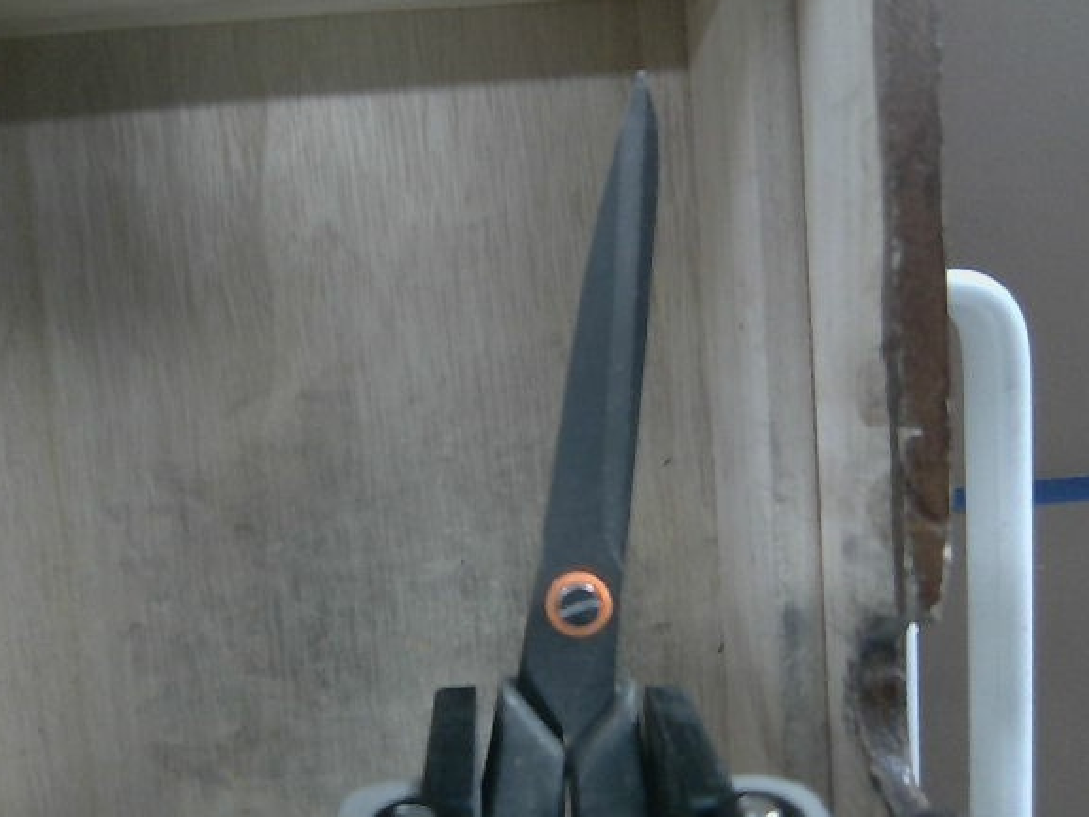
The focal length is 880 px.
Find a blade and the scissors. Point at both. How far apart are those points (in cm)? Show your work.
Blade: at (570, 655), depth ≈ 14.1 cm
Scissors: at (598, 753), depth ≈ 13.9 cm
Gap in the image plane ≈ 1.6 cm
Depth gap = 14.1 - 13.9 = 0.2 cm
Distance = √(gap in the image plane² + depth gap²) = √(1.6² + 0.2²) = 1.6 cm
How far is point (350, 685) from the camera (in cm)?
21.3
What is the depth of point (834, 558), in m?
0.176
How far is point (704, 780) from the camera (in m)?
0.123
